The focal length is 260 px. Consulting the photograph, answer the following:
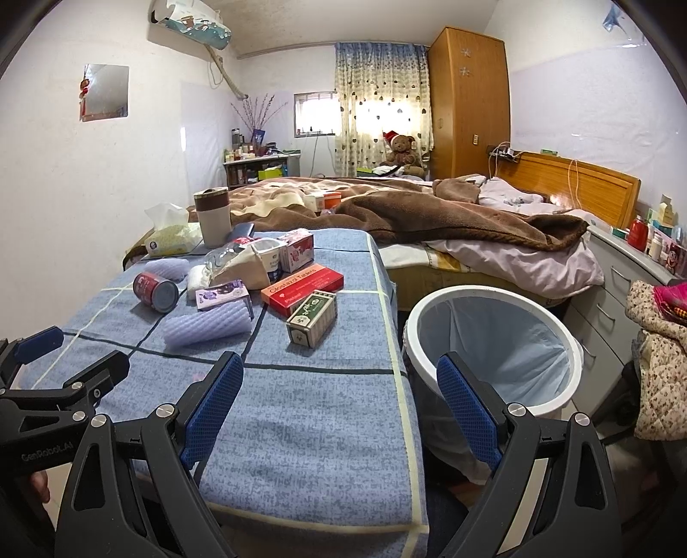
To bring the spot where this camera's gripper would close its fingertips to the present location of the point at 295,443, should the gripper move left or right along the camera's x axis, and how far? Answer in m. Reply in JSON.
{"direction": "left", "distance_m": 0.034}

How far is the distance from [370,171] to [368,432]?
261.3 cm

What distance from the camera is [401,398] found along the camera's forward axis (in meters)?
0.22

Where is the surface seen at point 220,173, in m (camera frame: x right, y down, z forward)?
(-1.162, -1.117, 2.293)

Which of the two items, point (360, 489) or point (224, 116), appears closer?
point (360, 489)

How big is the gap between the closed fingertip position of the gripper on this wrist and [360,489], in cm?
10.8

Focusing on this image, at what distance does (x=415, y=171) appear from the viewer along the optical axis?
2.43 meters

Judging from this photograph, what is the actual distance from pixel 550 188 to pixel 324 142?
7.396ft

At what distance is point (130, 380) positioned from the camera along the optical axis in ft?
0.72

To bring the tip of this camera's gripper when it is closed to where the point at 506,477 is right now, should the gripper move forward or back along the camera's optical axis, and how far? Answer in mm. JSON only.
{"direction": "back", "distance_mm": 87}

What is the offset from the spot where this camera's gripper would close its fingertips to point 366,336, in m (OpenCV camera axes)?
(0.032, 0.022, 0.169)

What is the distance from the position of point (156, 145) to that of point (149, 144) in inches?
3.24

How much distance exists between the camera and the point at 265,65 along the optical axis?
2.14m

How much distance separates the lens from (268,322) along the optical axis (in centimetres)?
32.6

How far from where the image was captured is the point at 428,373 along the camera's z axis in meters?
0.23

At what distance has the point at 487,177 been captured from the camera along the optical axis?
177.3 cm

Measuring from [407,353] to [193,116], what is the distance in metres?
2.44

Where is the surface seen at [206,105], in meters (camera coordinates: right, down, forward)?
(-1.202, -1.656, 1.809)

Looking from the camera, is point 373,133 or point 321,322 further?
point 373,133

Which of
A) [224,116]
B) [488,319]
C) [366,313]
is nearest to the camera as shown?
[366,313]

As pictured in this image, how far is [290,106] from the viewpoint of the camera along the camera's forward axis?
94.31 inches

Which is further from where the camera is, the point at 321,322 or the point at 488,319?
the point at 488,319

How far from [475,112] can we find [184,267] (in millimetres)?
2293

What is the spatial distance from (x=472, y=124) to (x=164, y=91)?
2.41 metres

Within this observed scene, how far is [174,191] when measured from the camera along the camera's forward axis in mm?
1673

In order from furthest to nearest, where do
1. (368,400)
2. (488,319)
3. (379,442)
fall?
1. (488,319)
2. (368,400)
3. (379,442)

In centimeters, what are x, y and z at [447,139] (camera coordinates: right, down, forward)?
(95.5, -126.2, 189.8)
